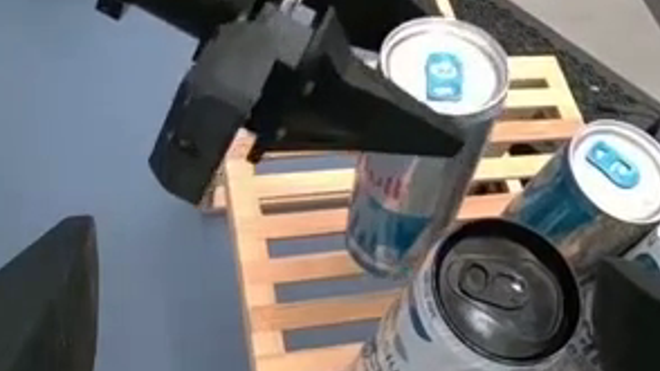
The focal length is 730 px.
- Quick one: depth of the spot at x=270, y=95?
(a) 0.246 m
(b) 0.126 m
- a
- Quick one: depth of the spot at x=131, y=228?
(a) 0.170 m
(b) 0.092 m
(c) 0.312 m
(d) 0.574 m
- d
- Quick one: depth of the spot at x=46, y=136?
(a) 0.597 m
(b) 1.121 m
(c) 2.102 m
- a
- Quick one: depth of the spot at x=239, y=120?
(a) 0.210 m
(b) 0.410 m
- a
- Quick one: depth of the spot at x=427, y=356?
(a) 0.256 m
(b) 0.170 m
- a
